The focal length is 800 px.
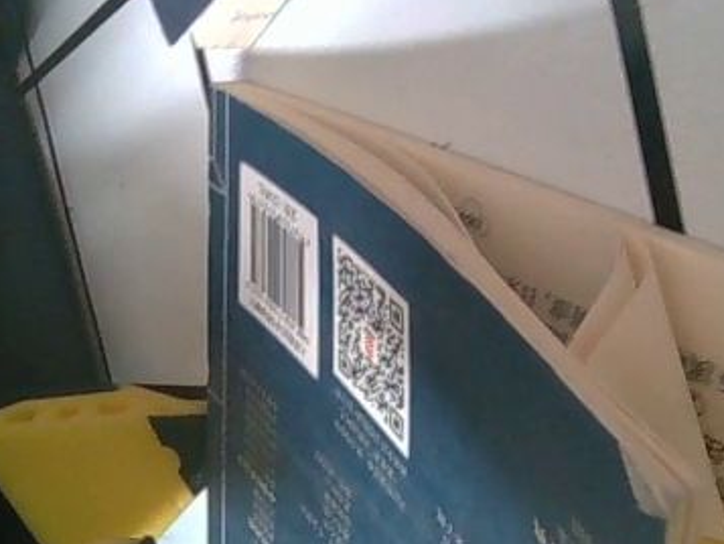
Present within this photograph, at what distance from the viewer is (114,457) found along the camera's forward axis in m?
0.20

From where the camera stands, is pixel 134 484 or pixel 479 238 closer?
pixel 479 238

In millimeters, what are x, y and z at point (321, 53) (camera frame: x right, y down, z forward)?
(-7, -39, 143)

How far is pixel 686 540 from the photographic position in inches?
2.77

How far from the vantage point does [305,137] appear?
12.6cm

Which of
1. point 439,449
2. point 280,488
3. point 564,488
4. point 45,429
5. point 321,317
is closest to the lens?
point 564,488

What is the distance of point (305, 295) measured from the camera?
13.4cm

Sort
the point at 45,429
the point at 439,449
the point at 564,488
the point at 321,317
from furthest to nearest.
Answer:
the point at 45,429 > the point at 321,317 > the point at 439,449 > the point at 564,488

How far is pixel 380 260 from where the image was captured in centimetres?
11.1

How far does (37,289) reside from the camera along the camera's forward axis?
249mm

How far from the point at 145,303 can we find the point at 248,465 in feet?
0.23

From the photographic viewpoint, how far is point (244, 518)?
0.588 ft

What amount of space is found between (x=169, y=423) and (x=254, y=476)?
36 mm

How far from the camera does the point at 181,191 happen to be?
19.4 cm

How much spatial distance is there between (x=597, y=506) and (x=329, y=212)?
0.06m

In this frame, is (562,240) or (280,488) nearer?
(562,240)

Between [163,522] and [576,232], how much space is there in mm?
141

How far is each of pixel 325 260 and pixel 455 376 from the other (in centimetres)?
3.5

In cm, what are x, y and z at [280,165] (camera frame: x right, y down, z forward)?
(-1.4, -1.8, 13.5)

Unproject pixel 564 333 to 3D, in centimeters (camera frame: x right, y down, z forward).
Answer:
(2.9, 0.9, 11.3)

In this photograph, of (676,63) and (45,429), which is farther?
(45,429)

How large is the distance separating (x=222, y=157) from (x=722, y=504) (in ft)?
0.35

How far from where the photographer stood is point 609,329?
0.337 ft
